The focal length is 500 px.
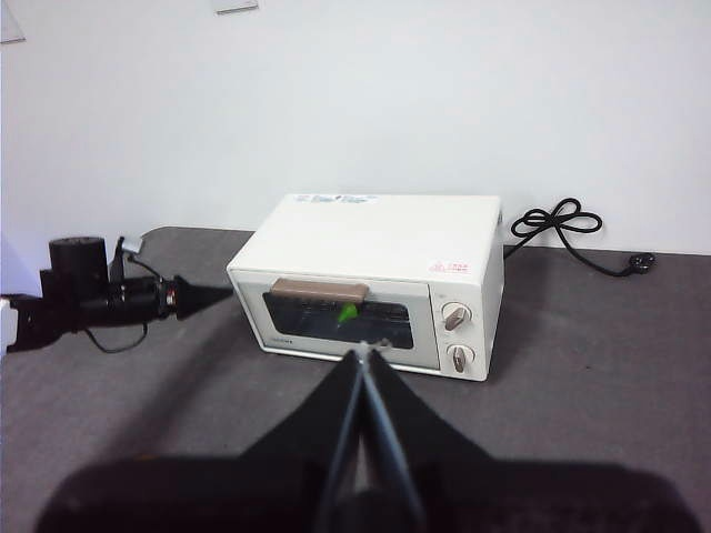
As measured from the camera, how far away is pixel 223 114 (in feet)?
3.29

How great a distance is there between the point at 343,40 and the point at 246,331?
1.722 ft

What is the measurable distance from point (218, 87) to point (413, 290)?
615 mm

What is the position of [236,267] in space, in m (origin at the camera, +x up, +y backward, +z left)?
(-0.003, -0.703, 0.180)

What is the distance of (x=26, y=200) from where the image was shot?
1345 millimetres

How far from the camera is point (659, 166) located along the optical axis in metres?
0.80

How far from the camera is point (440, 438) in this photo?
8.6 cm

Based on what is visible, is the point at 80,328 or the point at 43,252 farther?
the point at 43,252

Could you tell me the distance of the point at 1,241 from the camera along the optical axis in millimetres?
1467

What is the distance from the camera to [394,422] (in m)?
0.09

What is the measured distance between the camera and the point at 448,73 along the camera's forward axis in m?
0.81

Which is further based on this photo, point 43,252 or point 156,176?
point 43,252

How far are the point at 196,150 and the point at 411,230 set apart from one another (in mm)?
603

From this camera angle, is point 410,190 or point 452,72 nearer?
point 452,72

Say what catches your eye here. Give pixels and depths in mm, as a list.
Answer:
- oven (378, 233): 707 mm
- eggplant (347, 315): 693 mm

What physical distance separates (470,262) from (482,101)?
34.2cm

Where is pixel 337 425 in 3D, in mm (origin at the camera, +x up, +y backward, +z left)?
(-29, -89, 5)

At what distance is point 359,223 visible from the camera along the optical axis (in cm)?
73.4
